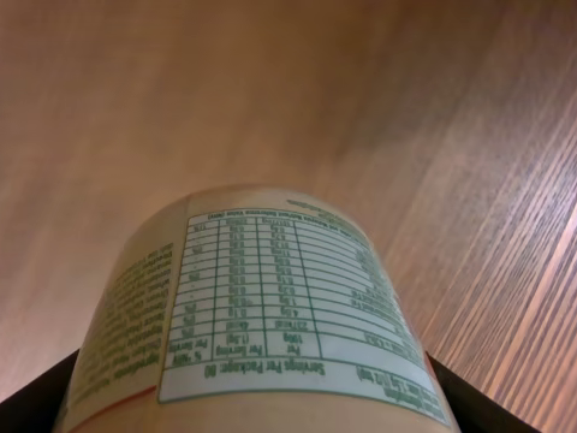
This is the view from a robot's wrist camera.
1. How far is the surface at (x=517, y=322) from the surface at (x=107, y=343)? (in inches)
8.3 inches
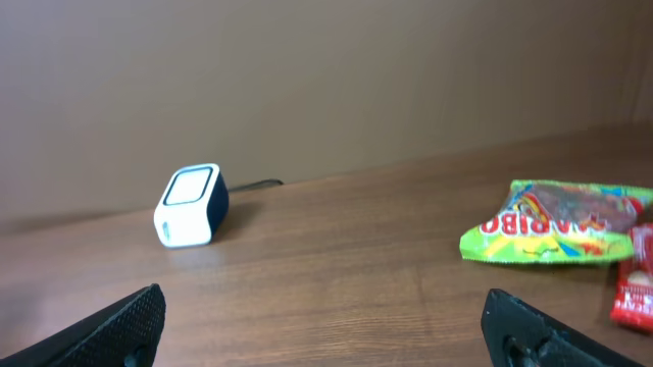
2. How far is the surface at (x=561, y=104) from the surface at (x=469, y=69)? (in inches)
7.3 inches
